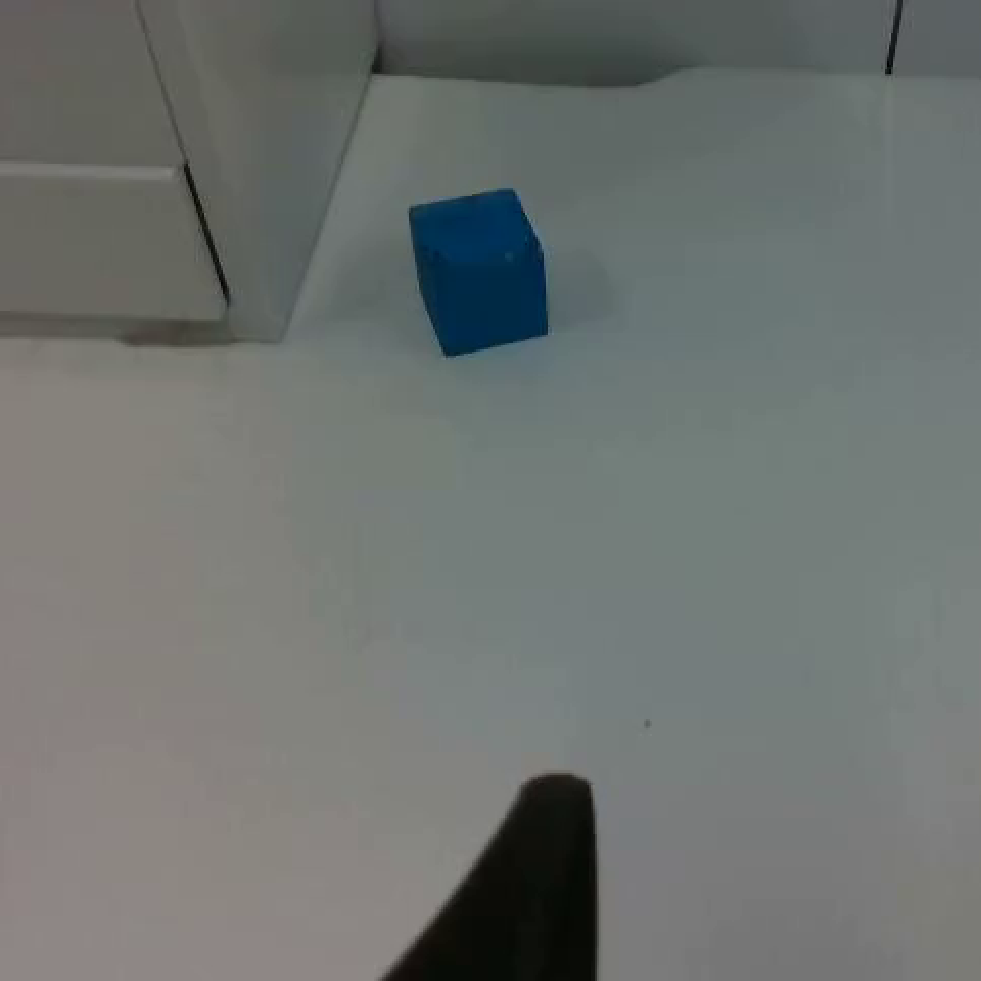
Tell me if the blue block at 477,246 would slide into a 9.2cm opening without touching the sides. Yes.
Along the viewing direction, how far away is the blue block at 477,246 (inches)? 20.8in.
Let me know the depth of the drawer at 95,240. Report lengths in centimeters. 51.0cm.
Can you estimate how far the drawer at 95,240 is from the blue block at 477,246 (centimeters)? 15.3cm.
